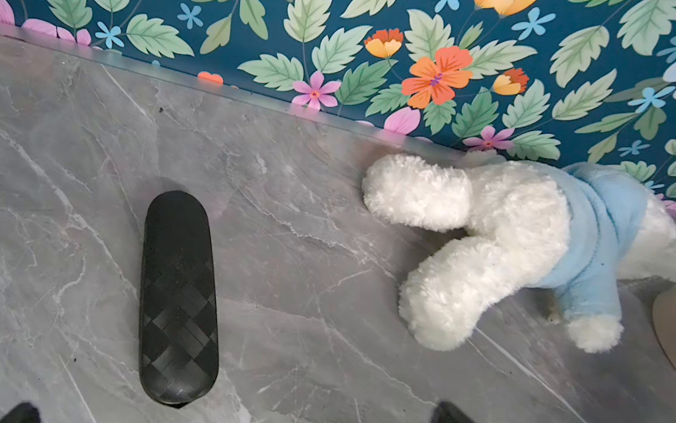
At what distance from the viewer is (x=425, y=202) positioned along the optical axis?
1.397 ft

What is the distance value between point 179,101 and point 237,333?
9.77 inches

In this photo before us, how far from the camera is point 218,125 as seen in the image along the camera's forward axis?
1.398 ft

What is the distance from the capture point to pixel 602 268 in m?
0.435

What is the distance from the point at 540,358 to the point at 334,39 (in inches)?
14.74

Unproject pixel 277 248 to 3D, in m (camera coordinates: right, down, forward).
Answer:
(-0.063, 0.034, 0.390)

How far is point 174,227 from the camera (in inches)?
12.42

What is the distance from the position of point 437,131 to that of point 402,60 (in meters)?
0.126

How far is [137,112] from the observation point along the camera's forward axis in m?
0.386

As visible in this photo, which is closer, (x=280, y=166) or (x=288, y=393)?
(x=288, y=393)

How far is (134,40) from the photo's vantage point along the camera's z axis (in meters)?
0.399

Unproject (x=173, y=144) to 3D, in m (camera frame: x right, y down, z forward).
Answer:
(-0.174, -0.066, 0.389)

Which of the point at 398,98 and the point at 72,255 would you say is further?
the point at 398,98

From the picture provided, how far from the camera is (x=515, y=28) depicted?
0.442 meters

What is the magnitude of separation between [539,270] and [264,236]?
25.2 cm

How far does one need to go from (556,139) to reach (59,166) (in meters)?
0.591

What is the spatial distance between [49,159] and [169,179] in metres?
0.114

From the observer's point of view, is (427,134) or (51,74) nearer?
(51,74)

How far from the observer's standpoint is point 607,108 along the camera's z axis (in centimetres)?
54.6

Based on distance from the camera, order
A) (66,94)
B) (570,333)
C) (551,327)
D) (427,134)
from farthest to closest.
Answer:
(427,134)
(551,327)
(570,333)
(66,94)

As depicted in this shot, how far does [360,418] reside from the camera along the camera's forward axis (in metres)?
0.355

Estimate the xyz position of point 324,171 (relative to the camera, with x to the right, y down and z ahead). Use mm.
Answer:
(-20, -43, 461)

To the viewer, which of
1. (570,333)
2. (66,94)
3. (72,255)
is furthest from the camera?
(570,333)
